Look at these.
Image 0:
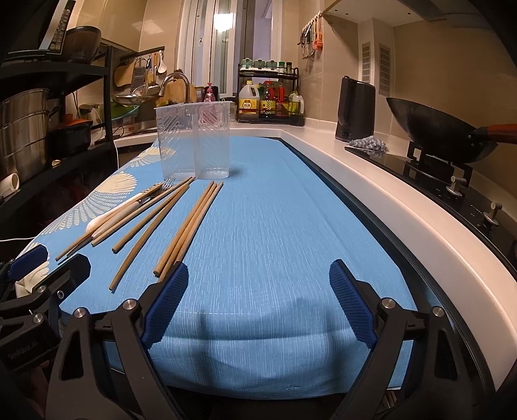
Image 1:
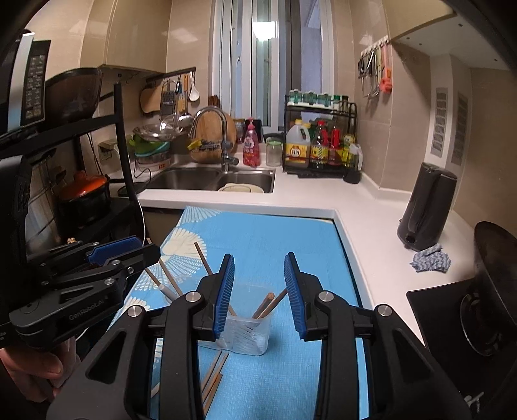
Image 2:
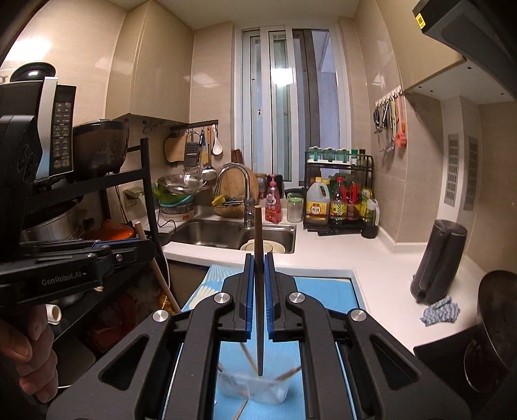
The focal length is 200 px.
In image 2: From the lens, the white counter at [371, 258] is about 725 mm away.
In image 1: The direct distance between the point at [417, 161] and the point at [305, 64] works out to 885 mm.
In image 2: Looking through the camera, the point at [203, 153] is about 1270 mm away.
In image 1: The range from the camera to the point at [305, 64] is 978 mm.
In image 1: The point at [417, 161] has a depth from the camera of 639 mm.
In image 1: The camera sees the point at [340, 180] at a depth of 963 mm.
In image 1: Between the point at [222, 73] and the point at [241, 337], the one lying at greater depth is the point at [222, 73].
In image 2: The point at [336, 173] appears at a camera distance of 1078 mm.
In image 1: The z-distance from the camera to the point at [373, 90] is 682 mm.
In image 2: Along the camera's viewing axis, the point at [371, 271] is 636 mm out.
